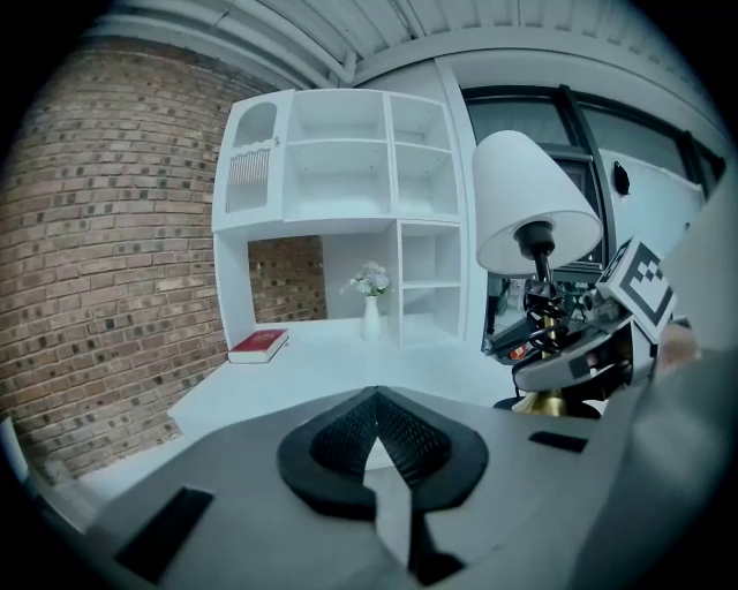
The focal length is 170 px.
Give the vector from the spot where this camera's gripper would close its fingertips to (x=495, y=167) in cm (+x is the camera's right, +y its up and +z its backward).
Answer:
(12.5, 19.5, -2.9)

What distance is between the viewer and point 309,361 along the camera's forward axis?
0.593 m

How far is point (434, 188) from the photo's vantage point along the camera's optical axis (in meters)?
0.749

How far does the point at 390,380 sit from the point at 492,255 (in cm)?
41.5

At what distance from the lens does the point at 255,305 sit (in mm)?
888

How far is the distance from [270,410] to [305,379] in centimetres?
14.8

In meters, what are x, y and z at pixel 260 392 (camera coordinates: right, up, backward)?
(-0.316, -0.267, -0.405)

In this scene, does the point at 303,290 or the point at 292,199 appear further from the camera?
the point at 303,290

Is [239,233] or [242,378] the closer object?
[242,378]

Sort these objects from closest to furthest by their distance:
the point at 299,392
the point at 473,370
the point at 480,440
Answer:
1. the point at 480,440
2. the point at 299,392
3. the point at 473,370

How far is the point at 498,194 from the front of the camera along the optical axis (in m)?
0.135

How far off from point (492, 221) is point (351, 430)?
204 millimetres

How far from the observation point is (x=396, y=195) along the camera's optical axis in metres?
0.576

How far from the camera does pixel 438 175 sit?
0.691m

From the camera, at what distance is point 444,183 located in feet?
2.180

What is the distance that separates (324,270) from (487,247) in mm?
1282

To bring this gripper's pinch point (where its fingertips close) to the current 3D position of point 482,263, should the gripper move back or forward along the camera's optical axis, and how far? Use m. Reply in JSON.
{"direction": "forward", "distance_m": 0.096}

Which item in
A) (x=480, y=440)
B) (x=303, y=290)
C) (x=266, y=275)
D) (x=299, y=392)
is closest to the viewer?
(x=480, y=440)

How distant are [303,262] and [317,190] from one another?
550 mm

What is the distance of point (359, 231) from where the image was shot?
76.6 centimetres

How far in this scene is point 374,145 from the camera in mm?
553

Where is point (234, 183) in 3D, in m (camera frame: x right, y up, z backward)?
(-0.519, 0.432, -0.484)

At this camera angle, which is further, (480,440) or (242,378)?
(242,378)

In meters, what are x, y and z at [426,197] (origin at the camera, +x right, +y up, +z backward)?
(0.276, 0.518, -0.802)

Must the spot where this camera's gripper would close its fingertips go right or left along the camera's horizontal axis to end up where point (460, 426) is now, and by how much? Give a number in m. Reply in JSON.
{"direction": "right", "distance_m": 0.028}

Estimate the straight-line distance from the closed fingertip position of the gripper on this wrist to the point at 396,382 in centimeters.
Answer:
40.6

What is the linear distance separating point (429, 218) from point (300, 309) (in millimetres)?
998
